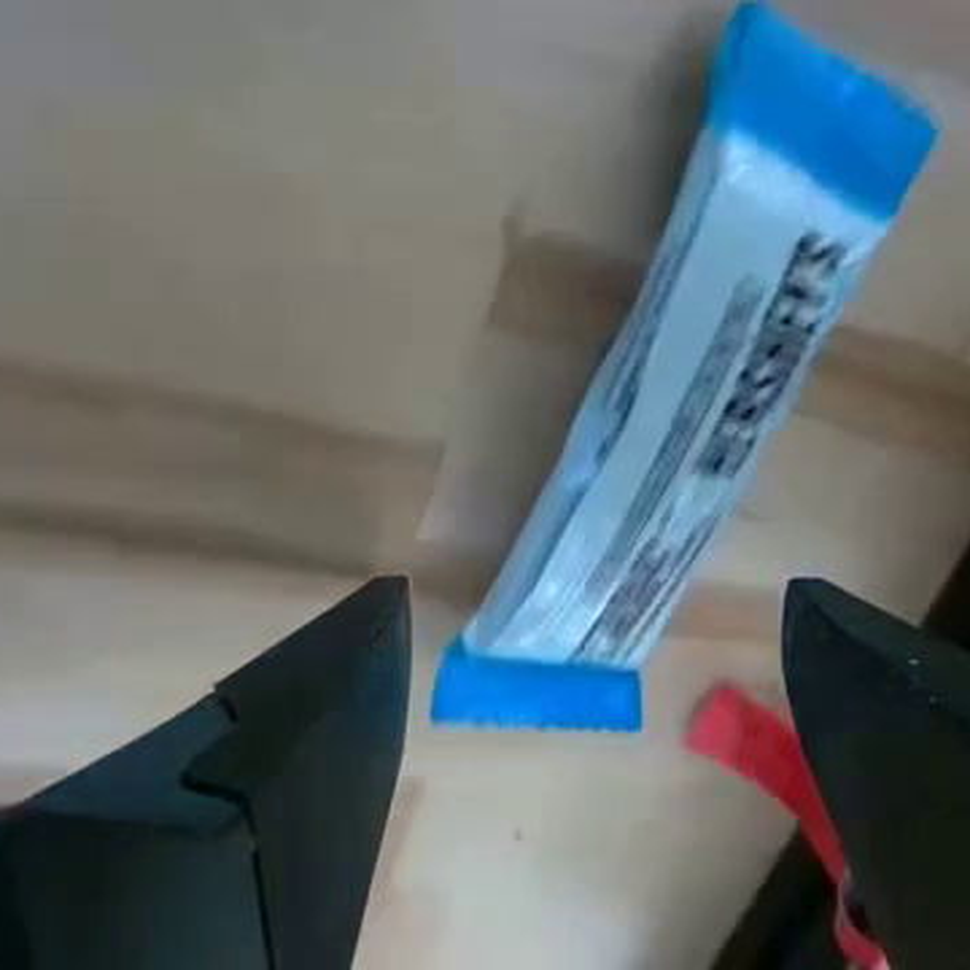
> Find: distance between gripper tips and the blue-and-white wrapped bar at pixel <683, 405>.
2.9 centimeters.
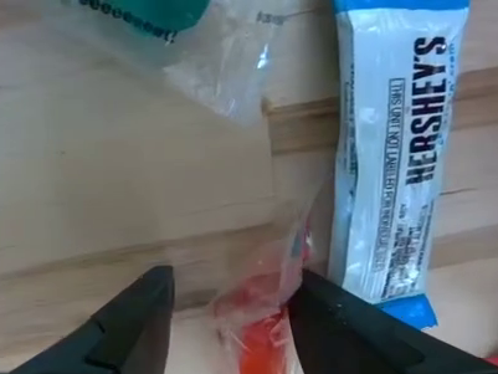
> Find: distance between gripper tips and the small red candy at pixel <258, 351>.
1.7 centimeters.
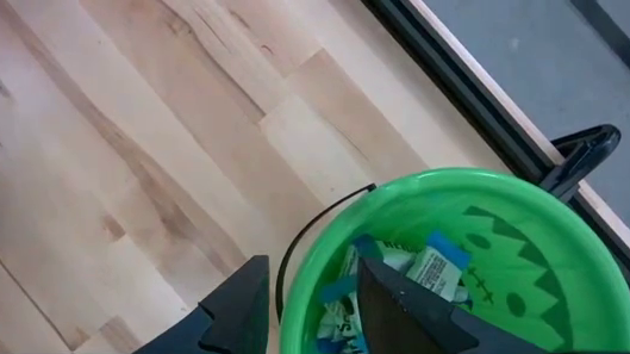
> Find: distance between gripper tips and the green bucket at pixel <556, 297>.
17.2 centimeters.
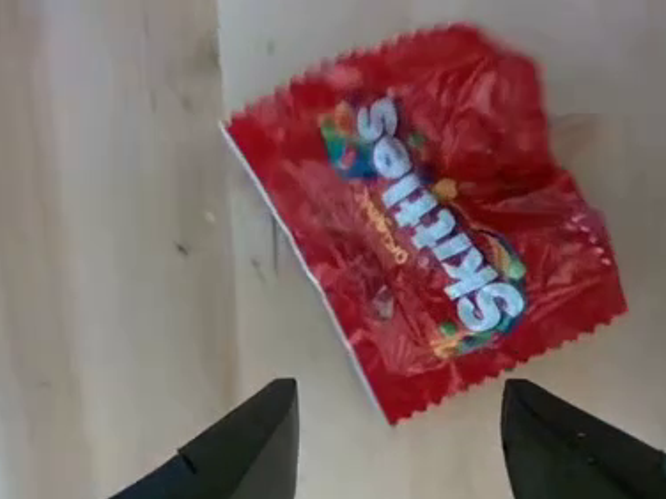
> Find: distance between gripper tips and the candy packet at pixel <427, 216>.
4.6 centimeters.
